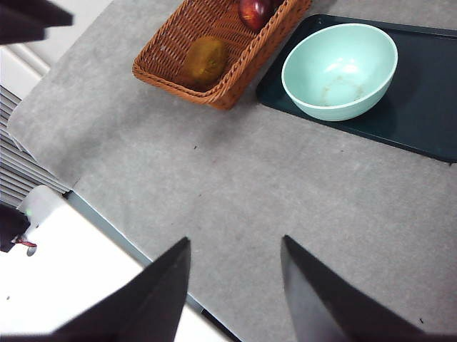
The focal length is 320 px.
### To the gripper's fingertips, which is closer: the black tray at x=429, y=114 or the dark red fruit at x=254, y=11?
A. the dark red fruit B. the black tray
B

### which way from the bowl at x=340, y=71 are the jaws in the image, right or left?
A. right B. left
B

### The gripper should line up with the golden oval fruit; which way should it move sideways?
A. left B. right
A

